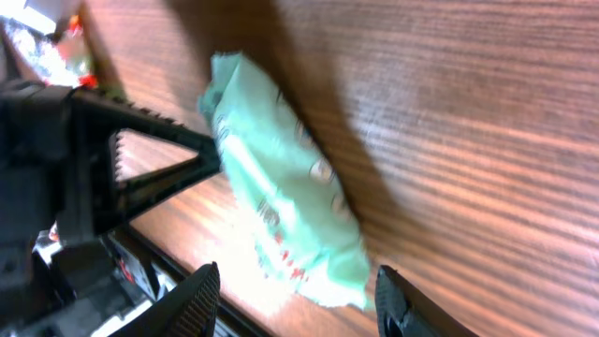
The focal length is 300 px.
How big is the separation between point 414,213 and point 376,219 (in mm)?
19

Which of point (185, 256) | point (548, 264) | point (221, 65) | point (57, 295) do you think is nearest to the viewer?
point (548, 264)

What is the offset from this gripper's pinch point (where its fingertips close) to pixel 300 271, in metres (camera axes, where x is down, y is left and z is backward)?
(0.007, -0.002, -0.029)

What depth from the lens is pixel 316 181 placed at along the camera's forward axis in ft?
0.412

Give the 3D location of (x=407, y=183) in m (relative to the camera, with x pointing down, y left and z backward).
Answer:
(0.006, -0.044, -0.120)

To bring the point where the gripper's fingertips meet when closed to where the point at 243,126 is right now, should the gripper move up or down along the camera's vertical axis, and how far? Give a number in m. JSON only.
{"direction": "up", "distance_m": 0.051}

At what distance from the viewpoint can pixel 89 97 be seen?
12.7 centimetres

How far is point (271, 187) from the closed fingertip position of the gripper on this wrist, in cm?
3.8

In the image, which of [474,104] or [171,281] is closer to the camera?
[474,104]

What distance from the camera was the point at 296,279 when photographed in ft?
0.413

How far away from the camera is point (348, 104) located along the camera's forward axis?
12.1 centimetres

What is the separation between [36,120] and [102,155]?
1.25 inches

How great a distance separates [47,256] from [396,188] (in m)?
0.428

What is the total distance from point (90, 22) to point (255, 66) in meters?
0.183

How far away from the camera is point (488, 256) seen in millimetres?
112

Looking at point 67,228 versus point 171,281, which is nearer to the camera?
point 67,228

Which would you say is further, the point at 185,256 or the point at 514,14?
the point at 185,256

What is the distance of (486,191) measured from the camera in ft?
0.335

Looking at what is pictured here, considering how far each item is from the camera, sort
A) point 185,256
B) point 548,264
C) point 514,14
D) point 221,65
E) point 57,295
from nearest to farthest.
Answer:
1. point 514,14
2. point 548,264
3. point 221,65
4. point 185,256
5. point 57,295

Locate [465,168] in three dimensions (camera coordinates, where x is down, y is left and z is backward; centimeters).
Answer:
(0.0, -5.8, -10.3)

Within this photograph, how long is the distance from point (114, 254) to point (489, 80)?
43.5 centimetres

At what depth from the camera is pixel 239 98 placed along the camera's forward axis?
0.120 m

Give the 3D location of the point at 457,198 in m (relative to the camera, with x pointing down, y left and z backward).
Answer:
(0.011, -0.058, -0.110)

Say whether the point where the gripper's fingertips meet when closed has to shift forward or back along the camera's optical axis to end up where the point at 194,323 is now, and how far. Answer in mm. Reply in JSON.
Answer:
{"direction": "back", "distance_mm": 20}

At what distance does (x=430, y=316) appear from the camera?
0.062 m

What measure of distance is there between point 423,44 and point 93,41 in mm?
252

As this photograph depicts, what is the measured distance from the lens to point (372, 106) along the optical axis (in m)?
0.115
